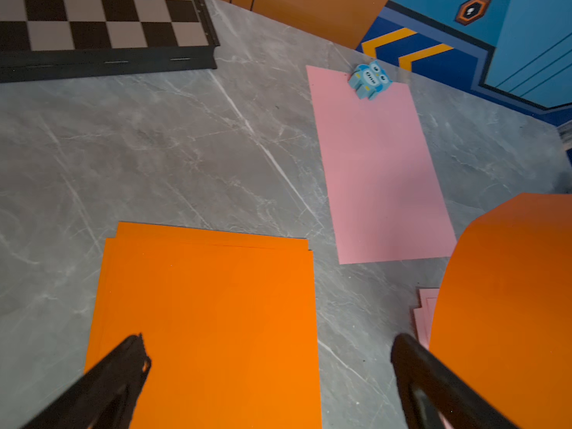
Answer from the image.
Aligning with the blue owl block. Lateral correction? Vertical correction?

16.2 centimetres to the right; 6.4 centimetres up

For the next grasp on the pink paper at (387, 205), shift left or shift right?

Right

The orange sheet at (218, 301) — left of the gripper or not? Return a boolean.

True

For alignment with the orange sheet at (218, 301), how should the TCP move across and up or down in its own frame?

5.4 centimetres to the left; 11.8 centimetres down

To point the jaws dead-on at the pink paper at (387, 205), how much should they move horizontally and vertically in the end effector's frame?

17.0 centimetres to the right; 8.5 centimetres down

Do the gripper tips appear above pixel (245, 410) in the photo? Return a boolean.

True

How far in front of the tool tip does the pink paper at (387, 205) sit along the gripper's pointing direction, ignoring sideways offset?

27.0 centimetres

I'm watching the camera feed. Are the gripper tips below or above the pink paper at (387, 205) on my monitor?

Below

